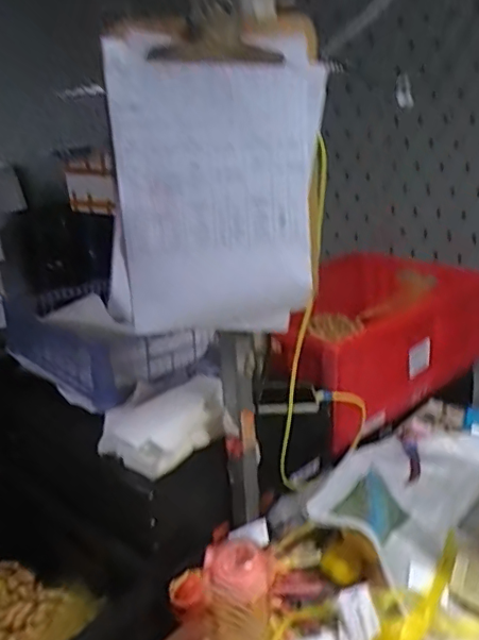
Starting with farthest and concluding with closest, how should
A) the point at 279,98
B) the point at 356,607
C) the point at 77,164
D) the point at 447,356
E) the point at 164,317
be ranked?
the point at 77,164 > the point at 447,356 > the point at 356,607 > the point at 164,317 > the point at 279,98

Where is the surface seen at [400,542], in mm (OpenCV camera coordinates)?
(227, 313, 827)

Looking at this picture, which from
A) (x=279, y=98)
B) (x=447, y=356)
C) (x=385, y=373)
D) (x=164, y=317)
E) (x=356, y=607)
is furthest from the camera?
(x=447, y=356)

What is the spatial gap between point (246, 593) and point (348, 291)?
1020mm

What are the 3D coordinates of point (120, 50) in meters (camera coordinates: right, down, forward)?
(-0.108, -0.245, 0.552)

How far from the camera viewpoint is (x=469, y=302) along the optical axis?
1284 mm

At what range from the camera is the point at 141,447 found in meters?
0.741

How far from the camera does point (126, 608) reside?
2.407ft

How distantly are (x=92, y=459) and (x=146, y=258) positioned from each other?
0.791 metres

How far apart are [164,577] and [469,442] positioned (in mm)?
598

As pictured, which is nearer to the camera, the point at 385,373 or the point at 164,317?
the point at 164,317

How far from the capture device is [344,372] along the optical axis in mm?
1042

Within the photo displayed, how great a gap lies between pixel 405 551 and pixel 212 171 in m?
0.579

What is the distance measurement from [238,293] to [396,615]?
46.4 cm

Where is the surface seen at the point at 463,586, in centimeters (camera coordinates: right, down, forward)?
(29.8, 35.4, 78.1)

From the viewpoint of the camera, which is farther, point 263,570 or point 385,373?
point 385,373

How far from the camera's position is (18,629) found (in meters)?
0.857

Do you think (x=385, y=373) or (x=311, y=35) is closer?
(x=311, y=35)

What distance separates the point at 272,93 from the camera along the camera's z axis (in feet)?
1.998

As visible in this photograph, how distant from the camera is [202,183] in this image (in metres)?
0.609

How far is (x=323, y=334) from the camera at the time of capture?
1.413m

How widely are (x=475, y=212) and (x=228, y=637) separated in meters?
2.084

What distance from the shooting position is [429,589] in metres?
0.795
